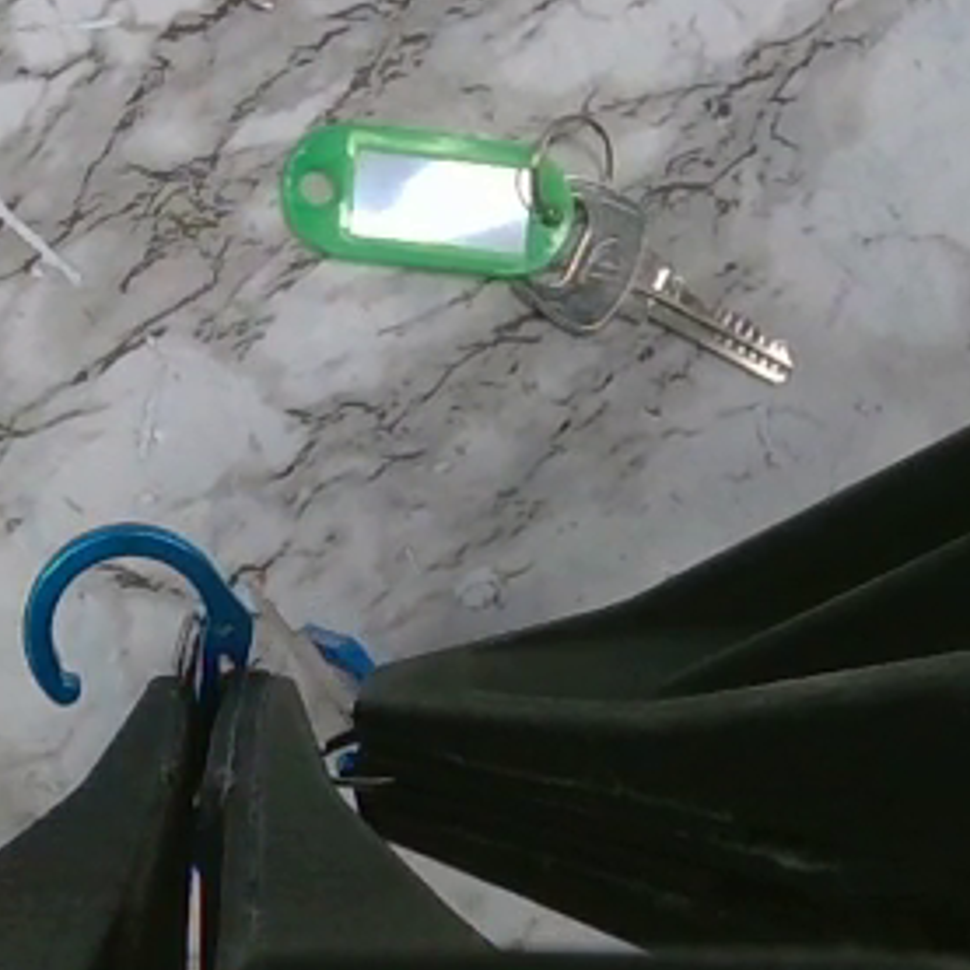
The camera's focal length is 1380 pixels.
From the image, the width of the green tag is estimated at 23 millimeters.
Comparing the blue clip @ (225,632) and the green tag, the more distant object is the green tag.
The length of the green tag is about 48 millimeters.
